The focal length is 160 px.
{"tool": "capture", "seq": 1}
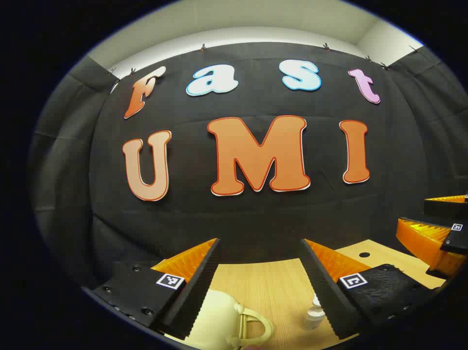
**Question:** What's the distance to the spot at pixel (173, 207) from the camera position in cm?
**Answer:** 24.0

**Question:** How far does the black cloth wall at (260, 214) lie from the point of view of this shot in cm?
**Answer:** 22.5

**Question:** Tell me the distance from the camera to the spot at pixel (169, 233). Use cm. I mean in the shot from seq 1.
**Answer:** 24.1

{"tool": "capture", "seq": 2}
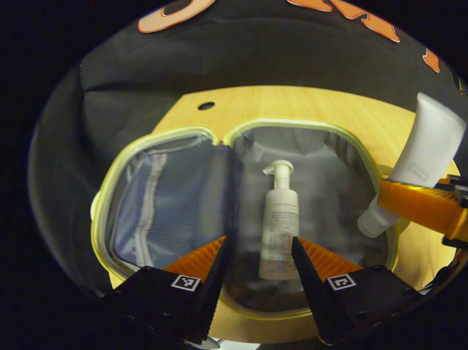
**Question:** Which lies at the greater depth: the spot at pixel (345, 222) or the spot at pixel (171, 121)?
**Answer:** spot at pixel (171, 121)

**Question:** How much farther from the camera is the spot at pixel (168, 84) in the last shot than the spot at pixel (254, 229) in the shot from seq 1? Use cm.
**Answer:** 20.8

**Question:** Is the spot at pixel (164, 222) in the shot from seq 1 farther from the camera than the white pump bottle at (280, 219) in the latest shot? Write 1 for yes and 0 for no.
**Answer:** 1

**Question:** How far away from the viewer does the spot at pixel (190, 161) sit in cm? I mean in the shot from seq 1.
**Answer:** 23.9

